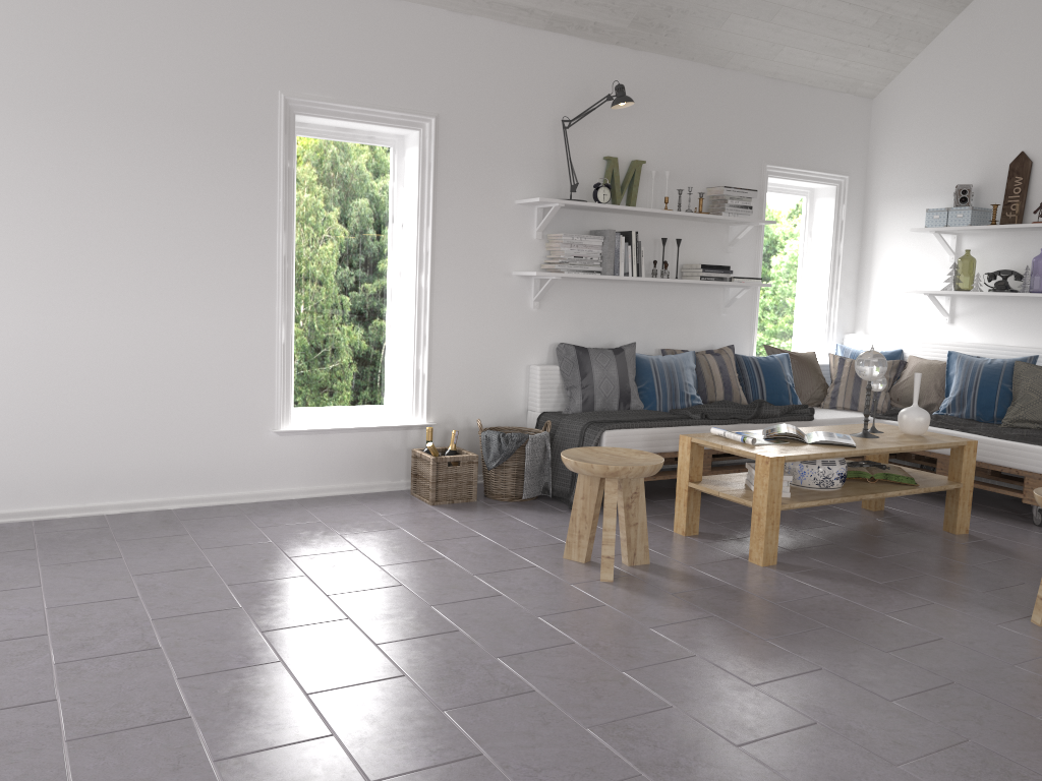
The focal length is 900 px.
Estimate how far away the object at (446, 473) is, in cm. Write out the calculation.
Edges: (458, 449), (458, 502)
True size ~ 28.5 cm
Apparent size = 502 - 449 = 53 px
Distance = focal length * true size / apparent size = 900 * 28.5 / 53 = 484.0 cm
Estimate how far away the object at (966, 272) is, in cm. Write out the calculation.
Edges: (966, 249), (963, 291)
True size ~ 27.1 cm
Apparent size = sqrt((966 - 963)**2 + (291 - 249)**2) = 42 px
Distance = focal length * true size / apparent size = 900 * 27.1 / 42 = 580.7 cm
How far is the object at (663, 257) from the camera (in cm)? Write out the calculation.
Edges: (664, 237), (663, 278)
True size ~ 25.8 cm
Apparent size = sqrt((664 - 663)**2 + (278 - 237)**2) = 41 px
Distance = focal length * true size / apparent size = 900 * 25.8 / 41 = 566.3 cm
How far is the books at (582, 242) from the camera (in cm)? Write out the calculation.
Edges: (547, 241), (603, 241)
True size ~ 33.1 cm
Apparent size = 603 - 547 = 56 px
Distance = focal length * true size / apparent size = 900 * 33.1 / 56 = 532.0 cm
